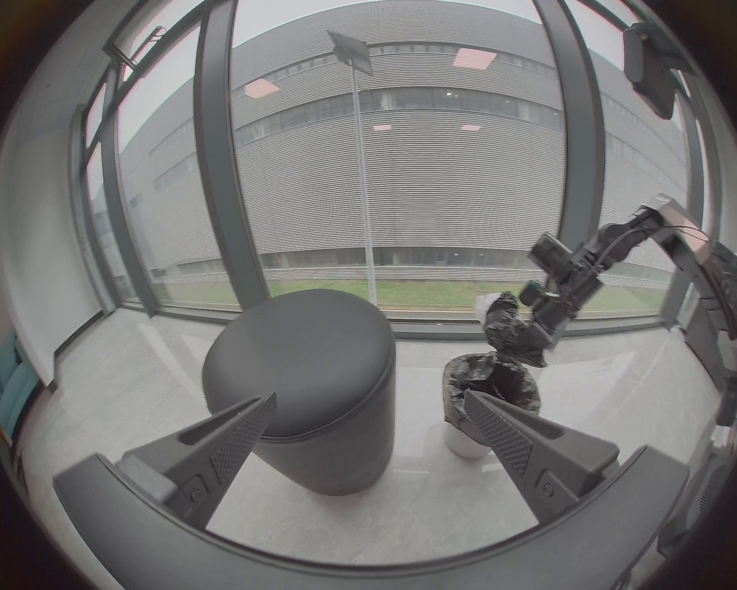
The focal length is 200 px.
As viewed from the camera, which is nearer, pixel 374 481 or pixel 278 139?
pixel 374 481

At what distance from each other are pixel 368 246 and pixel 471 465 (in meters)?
0.83

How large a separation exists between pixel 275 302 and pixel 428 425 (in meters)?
0.57

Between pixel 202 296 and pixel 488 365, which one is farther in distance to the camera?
pixel 202 296

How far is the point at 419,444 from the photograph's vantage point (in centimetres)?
49.6

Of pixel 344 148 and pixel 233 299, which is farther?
pixel 233 299

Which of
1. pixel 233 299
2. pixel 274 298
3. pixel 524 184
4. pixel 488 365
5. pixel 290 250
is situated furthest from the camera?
pixel 233 299

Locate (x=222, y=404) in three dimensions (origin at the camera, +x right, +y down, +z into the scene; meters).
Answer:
(-0.172, 0.127, 0.185)

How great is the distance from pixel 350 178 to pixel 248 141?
0.51 metres

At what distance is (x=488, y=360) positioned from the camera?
472 mm

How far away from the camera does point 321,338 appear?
10.93 inches

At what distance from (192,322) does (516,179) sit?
6.505 feet

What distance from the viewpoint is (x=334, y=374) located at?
0.735ft

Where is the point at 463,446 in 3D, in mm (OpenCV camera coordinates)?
(248, 395, 419)

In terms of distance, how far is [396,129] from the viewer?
0.58 m

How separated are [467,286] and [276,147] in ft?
3.26

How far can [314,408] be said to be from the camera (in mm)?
189

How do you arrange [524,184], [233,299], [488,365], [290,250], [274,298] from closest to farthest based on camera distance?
[274,298]
[488,365]
[524,184]
[290,250]
[233,299]

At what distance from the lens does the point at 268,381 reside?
214 mm

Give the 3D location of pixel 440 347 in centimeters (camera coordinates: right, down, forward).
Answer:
(31.9, 22.6, 84.4)

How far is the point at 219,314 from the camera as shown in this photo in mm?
1113

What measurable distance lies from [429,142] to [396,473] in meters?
1.05

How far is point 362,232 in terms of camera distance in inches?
30.81
